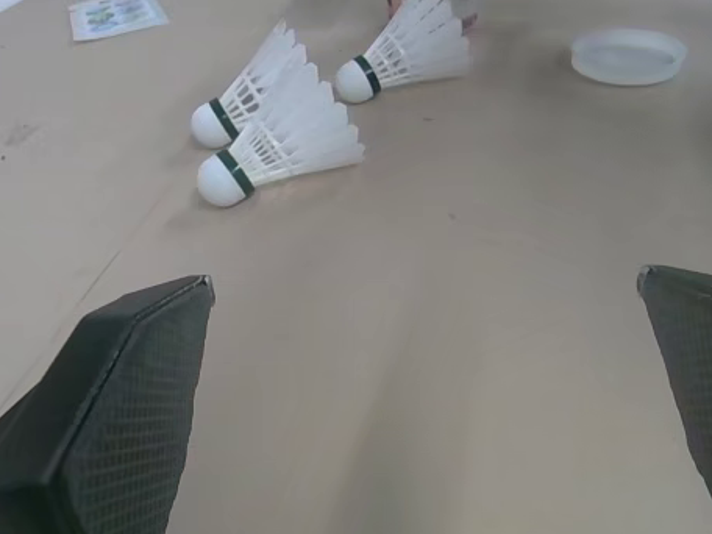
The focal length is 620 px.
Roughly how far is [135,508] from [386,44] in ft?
1.13

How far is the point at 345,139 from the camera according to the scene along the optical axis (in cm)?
31.1

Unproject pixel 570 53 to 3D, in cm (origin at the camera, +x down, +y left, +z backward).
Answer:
(-14.0, -14.1, -39.8)

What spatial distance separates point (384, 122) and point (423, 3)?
0.274 ft

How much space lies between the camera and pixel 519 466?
0.575 ft

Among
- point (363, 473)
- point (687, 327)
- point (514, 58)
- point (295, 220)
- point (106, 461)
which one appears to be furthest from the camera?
point (514, 58)

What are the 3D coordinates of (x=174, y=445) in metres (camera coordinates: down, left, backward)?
(0.024, 0.024, -0.083)

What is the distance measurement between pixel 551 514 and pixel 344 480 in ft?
0.19

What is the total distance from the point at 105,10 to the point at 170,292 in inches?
25.88

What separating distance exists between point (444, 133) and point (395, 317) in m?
0.15

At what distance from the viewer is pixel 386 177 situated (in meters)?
0.31

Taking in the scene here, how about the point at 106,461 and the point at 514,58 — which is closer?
the point at 106,461

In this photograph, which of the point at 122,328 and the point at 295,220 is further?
the point at 295,220

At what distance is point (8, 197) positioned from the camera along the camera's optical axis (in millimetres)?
355

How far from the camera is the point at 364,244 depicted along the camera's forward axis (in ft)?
0.88

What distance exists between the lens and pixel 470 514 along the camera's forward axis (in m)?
0.17

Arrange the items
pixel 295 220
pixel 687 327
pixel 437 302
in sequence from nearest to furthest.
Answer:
pixel 687 327 < pixel 437 302 < pixel 295 220

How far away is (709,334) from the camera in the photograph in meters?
0.08

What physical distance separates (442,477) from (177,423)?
0.11 meters

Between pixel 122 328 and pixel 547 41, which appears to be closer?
pixel 122 328

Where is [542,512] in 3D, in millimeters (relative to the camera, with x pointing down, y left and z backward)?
(66, -51, -163)

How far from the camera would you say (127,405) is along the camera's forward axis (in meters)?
0.07

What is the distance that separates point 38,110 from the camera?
45.6 cm
